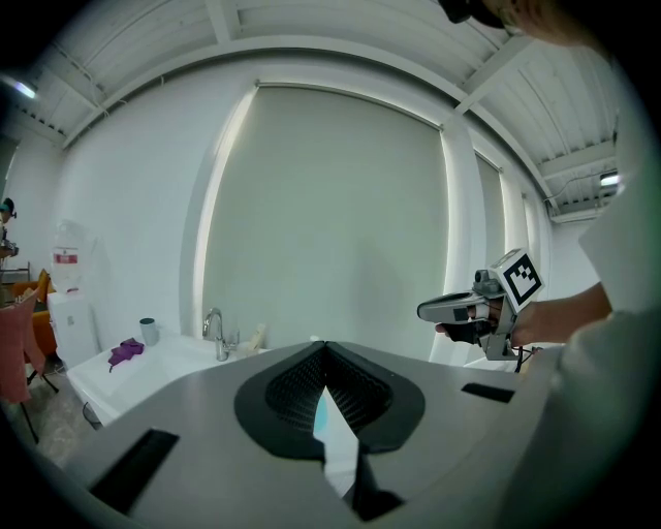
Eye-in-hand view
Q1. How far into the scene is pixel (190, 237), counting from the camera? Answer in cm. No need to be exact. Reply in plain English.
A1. Close to 61 cm.

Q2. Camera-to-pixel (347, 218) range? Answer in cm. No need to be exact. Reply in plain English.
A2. Close to 83 cm.

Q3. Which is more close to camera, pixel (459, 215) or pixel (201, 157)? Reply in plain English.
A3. Pixel (201, 157) is nearer.

